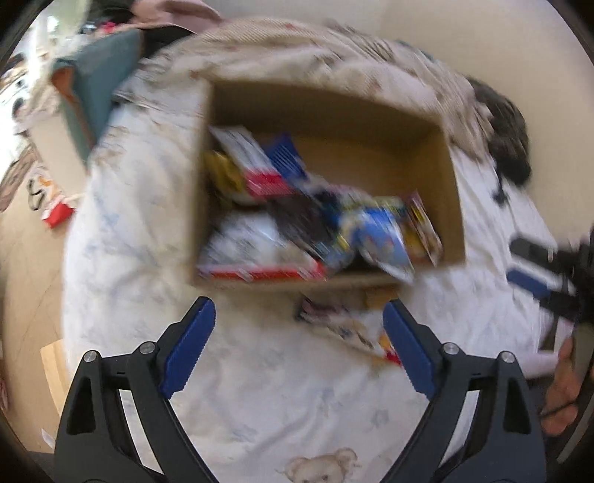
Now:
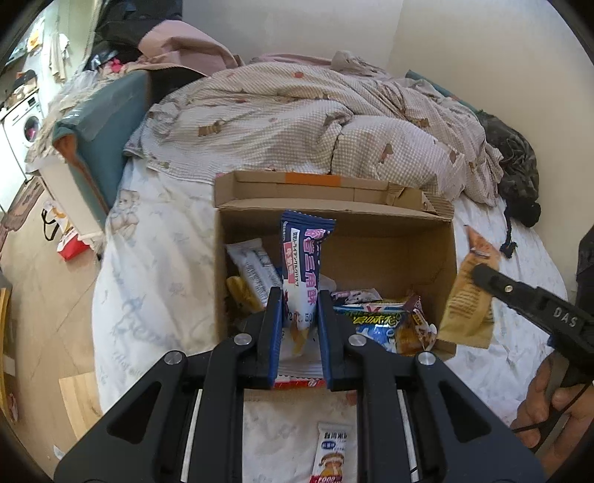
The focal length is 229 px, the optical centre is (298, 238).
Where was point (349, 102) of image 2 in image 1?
[337, 49]
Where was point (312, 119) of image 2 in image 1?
[300, 58]
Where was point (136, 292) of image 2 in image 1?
[114, 209]
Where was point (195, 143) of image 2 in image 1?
[185, 86]
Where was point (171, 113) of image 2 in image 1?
[162, 65]
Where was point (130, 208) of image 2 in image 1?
[117, 141]
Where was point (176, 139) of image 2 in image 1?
[166, 85]
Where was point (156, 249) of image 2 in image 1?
[140, 169]
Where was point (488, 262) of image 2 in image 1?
moved
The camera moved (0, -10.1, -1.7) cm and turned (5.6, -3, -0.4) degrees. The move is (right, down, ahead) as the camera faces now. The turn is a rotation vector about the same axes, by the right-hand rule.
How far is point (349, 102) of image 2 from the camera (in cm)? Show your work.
Match in image 1: (337, 49)
Lens distortion: too large to triangulate
Depth by eye ≈ 49.6 cm
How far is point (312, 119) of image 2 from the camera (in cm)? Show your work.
Match in image 1: (300, 58)
Lens distortion: too large to triangulate
Depth by eye ≈ 45.8 cm
